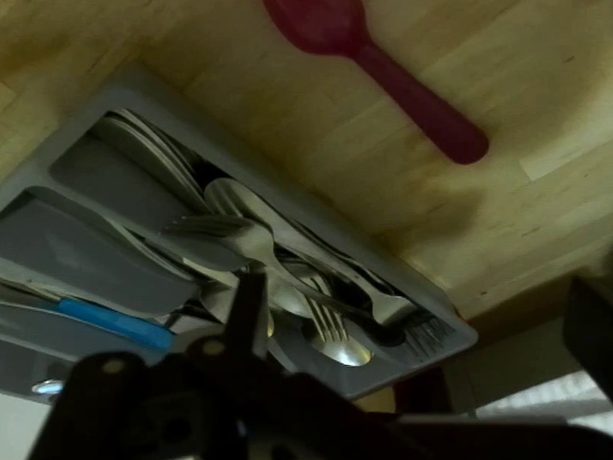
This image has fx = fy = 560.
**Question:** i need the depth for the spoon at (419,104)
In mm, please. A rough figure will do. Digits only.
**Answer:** 275

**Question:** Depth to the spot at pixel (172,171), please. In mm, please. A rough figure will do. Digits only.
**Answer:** 269

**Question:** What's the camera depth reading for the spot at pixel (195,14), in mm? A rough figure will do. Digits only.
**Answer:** 228

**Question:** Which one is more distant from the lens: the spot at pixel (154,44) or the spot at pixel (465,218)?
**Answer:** spot at pixel (465,218)

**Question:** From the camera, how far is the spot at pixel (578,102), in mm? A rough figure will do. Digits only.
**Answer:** 289

